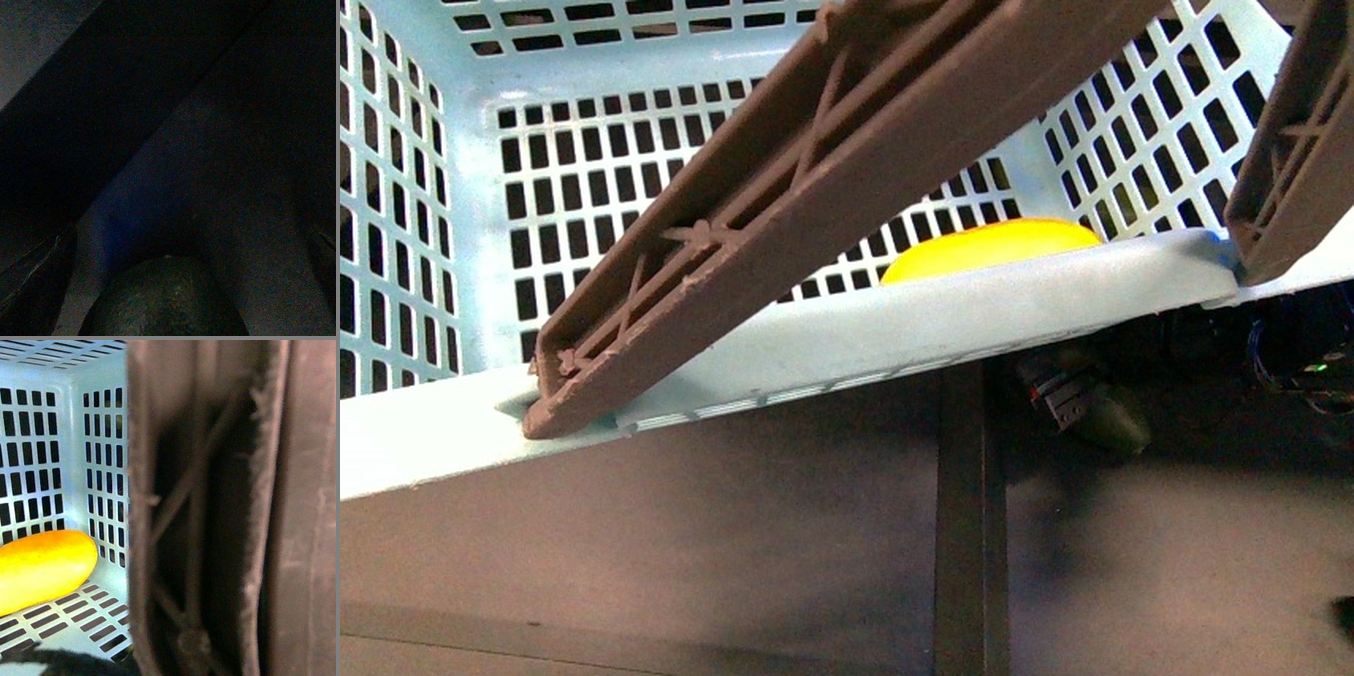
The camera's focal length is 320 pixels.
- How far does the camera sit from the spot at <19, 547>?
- 11.9 in.
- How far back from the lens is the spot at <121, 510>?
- 12.4 in.
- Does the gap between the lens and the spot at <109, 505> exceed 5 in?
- Yes.
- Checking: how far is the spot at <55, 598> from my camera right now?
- 12.5 in.
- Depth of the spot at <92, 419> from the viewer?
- 12.4 in.
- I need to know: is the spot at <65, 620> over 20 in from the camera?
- No.
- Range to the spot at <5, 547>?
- 11.8 in.
